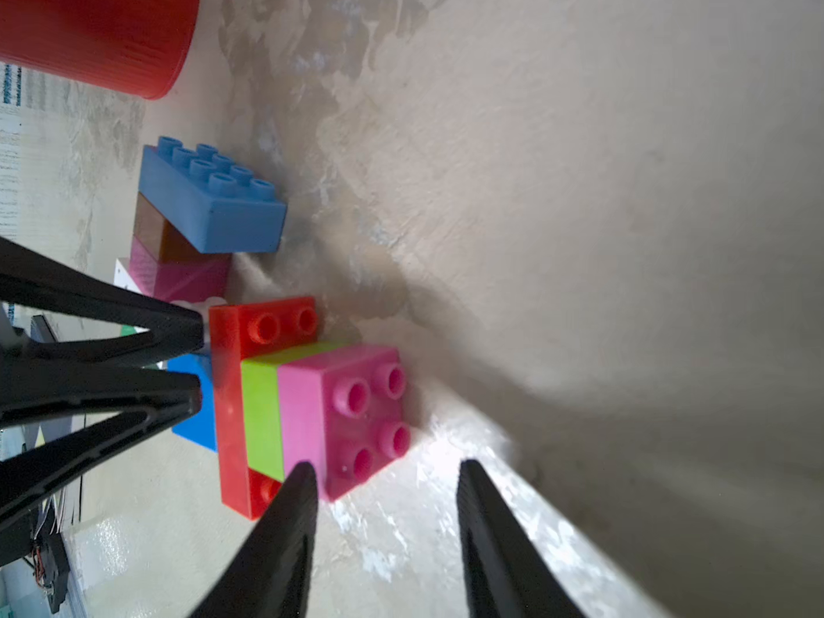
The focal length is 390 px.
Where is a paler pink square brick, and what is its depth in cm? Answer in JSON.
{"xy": [341, 391], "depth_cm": 10.1}
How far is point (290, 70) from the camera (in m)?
0.16
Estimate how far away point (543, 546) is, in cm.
9.9
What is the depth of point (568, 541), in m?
0.10
